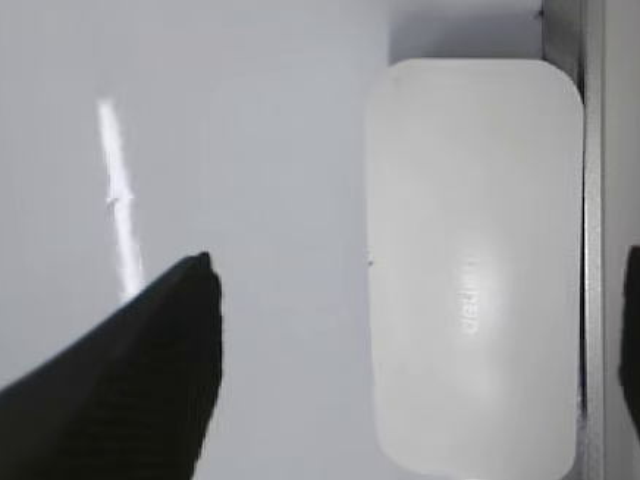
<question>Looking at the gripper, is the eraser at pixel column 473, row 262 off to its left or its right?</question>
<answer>That's right.</answer>
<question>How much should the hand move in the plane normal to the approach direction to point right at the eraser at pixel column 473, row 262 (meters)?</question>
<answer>Move the gripper 0.018 m right and 0.047 m down.</answer>
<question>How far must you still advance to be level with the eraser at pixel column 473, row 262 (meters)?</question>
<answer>0.081 m ahead.</answer>
